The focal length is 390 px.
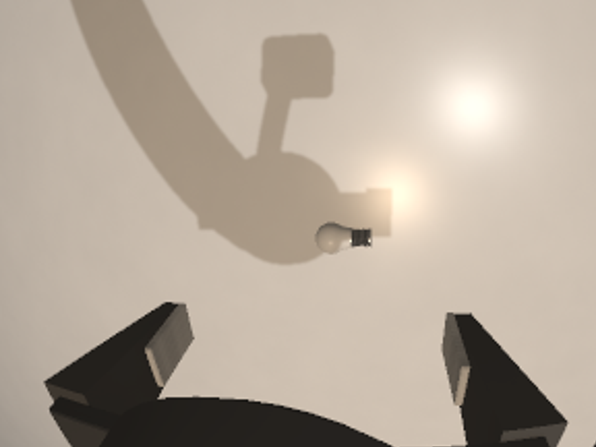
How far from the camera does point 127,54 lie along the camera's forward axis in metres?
0.246

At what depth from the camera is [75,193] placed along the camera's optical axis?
29.6cm

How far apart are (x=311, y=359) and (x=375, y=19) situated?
0.792ft

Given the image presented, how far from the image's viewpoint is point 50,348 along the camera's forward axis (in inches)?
15.06

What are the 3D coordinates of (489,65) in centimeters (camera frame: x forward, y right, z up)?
(19.5, 10.8, 9.2)

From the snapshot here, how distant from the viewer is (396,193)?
9.21 inches

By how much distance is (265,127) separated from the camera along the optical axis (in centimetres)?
24.0

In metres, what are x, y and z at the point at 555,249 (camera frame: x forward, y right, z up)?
(0.219, 0.168, -0.019)

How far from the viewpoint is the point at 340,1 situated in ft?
0.669

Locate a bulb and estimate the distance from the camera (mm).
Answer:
(342, 239), 234 mm

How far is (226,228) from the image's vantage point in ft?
0.886

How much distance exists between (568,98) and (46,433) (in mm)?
758

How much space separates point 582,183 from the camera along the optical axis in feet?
0.660
